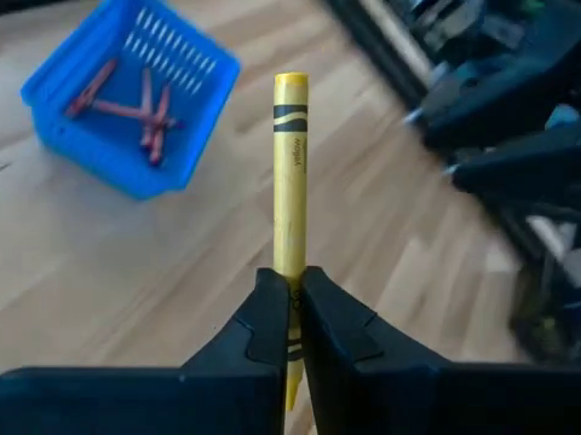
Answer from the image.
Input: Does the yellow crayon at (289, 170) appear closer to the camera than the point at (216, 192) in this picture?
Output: Yep.
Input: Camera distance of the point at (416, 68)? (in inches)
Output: Approximately 27.2 inches.
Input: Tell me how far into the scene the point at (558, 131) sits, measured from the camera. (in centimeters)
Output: That's 14.7 centimeters.
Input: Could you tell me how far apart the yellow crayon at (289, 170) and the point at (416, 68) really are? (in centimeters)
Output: 67.6 centimeters or so.
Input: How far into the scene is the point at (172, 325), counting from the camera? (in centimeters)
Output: Roughly 27.9 centimeters from the viewpoint.
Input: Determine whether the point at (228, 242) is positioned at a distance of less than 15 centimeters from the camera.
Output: Nope.
